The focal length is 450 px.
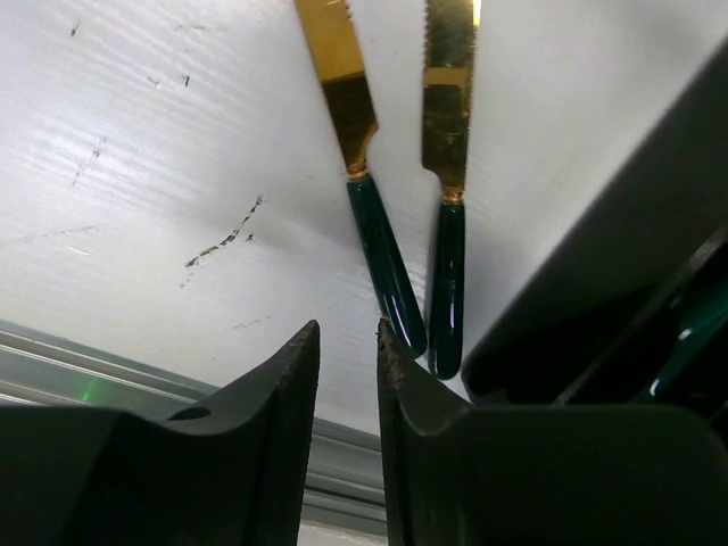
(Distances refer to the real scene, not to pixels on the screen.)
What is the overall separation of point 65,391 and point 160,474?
17.8cm

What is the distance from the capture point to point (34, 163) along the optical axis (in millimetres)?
143

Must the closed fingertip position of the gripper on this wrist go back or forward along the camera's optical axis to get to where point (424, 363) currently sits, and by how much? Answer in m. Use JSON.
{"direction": "forward", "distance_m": 0.048}

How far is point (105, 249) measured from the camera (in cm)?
16.0

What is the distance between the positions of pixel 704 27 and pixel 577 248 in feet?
0.264

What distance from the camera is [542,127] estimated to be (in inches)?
6.11

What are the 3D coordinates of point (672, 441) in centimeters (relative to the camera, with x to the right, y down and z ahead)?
(2.2, 1.2, 3.2)

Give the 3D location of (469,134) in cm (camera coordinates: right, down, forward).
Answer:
(3.6, -4.9, 15.4)

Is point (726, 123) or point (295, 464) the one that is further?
point (726, 123)

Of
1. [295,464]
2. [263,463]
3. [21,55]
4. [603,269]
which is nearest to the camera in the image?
[263,463]

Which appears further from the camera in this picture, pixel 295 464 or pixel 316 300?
pixel 316 300

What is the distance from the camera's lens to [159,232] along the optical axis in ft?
0.522

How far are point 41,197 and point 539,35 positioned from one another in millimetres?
172

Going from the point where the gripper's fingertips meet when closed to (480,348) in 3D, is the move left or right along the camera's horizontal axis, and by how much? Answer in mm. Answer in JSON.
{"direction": "right", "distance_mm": 58}

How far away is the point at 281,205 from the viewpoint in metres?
0.159

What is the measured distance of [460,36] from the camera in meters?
0.137

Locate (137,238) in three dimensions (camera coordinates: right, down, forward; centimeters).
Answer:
(-8.1, -1.4, 15.9)

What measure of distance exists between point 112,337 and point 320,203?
10.1cm

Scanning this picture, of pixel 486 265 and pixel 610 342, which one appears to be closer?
pixel 610 342

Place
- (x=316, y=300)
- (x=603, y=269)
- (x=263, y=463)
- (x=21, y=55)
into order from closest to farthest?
(x=263, y=463), (x=21, y=55), (x=603, y=269), (x=316, y=300)

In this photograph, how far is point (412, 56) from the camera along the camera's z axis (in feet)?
0.458

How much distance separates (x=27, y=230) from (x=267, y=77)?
0.326 feet

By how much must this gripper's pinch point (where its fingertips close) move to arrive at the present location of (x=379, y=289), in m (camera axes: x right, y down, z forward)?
(0.012, -0.012, 0.024)

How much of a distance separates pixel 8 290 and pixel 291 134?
4.75 inches

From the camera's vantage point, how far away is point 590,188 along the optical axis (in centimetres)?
16.8

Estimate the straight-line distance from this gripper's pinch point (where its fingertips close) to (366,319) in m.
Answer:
0.038

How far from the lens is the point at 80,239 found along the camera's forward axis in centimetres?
15.7
